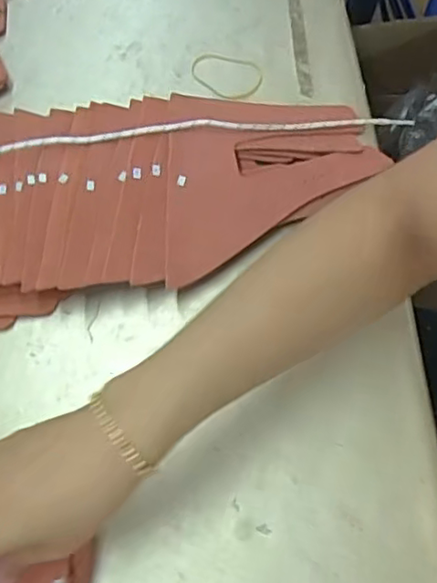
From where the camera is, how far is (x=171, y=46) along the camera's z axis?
0.54 m

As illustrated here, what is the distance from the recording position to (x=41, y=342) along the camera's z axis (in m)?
0.46

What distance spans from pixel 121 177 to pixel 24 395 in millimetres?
178

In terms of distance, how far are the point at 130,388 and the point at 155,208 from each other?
6.84 inches

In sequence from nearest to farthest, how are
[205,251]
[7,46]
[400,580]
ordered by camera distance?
[400,580], [205,251], [7,46]

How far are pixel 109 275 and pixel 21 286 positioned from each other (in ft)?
0.21

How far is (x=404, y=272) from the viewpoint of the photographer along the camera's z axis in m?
0.35

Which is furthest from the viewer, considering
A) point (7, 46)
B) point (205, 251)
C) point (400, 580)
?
point (7, 46)

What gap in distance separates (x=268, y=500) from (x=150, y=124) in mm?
295

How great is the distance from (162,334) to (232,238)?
89 millimetres

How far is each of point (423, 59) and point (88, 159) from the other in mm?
561

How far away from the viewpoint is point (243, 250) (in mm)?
461

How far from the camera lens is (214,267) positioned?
1.495ft

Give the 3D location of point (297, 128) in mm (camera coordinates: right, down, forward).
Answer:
(64, -131, 492)

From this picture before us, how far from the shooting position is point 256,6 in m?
0.55

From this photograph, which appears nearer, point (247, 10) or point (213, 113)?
point (213, 113)

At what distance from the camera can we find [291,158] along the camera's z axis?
0.49 m

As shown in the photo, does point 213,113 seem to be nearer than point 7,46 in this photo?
Yes

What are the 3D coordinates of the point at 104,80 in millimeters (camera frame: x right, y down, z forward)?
(-101, -186, 539)

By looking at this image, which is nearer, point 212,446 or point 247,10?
point 212,446

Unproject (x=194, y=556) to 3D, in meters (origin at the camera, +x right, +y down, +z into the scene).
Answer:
(-0.016, 0.176, 0.406)

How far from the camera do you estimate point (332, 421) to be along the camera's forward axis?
433mm

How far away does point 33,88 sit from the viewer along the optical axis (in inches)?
21.16
